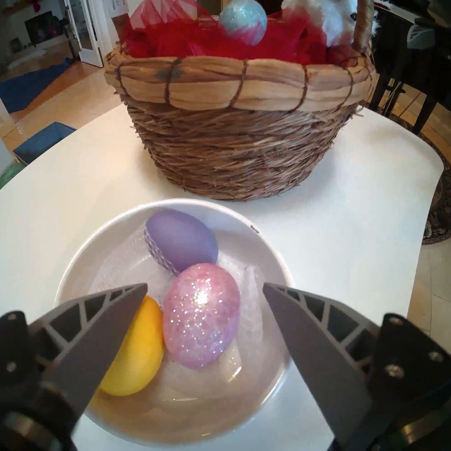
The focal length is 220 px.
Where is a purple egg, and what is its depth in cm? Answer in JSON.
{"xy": [181, 241], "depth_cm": 13.8}
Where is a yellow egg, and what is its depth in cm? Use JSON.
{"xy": [134, 349], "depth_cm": 10.3}
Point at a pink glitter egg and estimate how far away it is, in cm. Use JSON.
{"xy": [202, 315], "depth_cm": 10.8}
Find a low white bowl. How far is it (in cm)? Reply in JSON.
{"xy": [190, 406], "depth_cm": 11.1}
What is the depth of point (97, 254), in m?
0.145
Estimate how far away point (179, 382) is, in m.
0.126
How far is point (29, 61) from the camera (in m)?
3.330
